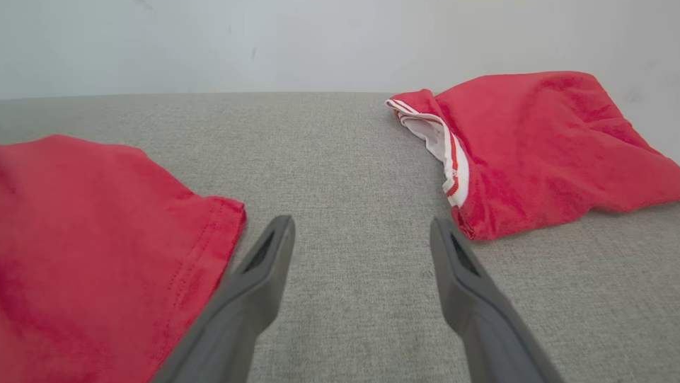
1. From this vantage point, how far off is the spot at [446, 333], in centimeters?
It's 15.8 cm away.
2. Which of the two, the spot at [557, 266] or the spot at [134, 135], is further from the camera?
The spot at [134, 135] is farther.
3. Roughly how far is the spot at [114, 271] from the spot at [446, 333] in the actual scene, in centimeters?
roughly 15.6 cm
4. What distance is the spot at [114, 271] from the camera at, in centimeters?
Roughly 16.4 cm from the viewpoint.
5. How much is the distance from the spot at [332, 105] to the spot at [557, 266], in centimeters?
Roughly 25.8 cm in a straight line.
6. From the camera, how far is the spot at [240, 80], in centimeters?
The depth is 62.3 cm.
